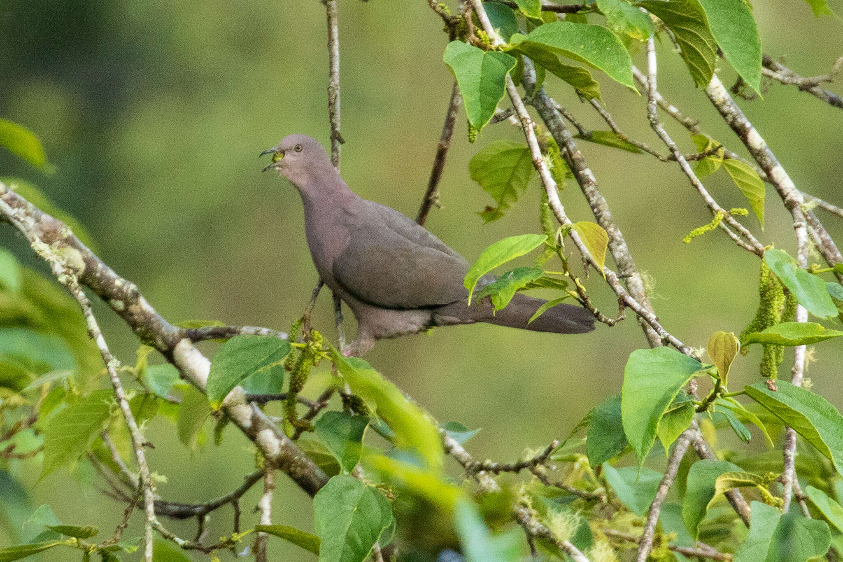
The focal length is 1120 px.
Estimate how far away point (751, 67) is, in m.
1.079
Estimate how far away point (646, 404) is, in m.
0.994
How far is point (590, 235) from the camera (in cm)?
104.9
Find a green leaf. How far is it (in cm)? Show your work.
Pixel: (392, 408)
Opposite edges: (329, 343), (441, 463)
Span in the image = sqrt((441 - 329)^2 + (463 - 343)^2) = 164 px
Actual span ≈ 13.0 cm
Depth = focal length * actual span / span in the image = 1120 * 13.0 / 164 = 88.8 cm
